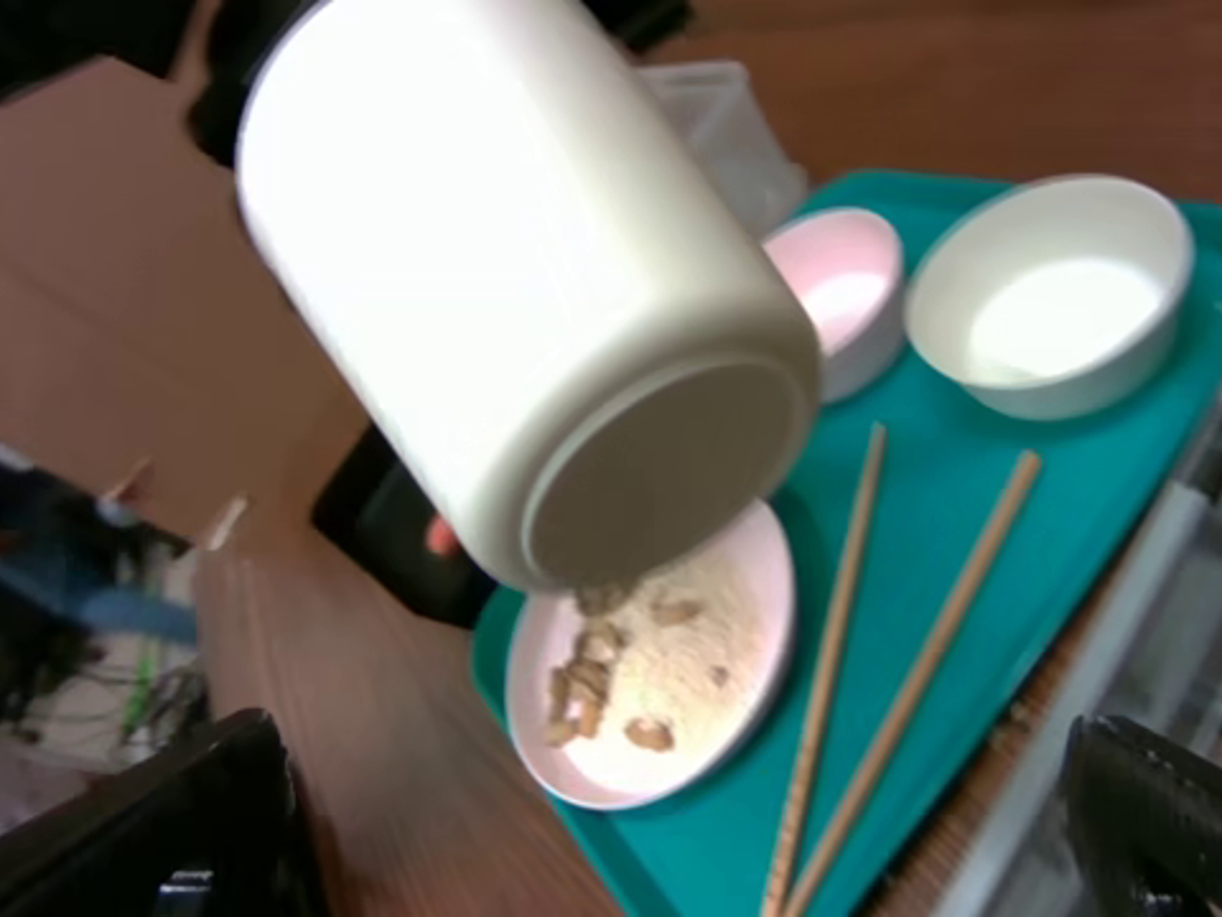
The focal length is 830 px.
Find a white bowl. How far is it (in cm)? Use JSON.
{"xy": [1050, 284], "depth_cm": 37.1}
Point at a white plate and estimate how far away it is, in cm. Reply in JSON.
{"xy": [637, 775], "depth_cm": 40.2}
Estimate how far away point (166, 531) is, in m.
0.903
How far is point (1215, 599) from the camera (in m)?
0.248
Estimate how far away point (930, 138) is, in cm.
55.1
